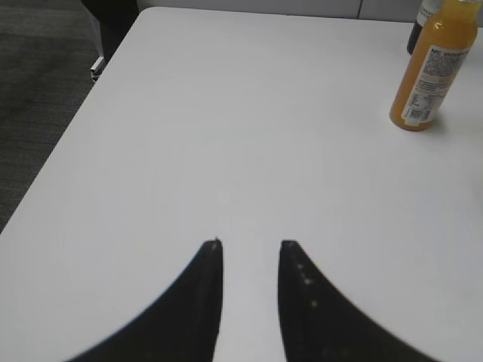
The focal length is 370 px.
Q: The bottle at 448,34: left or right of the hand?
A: Right.
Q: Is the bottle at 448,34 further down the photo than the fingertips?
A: No.
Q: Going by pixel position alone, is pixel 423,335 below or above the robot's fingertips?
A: Below.
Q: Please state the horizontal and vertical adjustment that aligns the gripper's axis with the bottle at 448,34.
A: 20.7 centimeters to the right, 6.9 centimeters up.
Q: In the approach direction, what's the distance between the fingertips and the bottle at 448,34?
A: 31.0 centimeters.
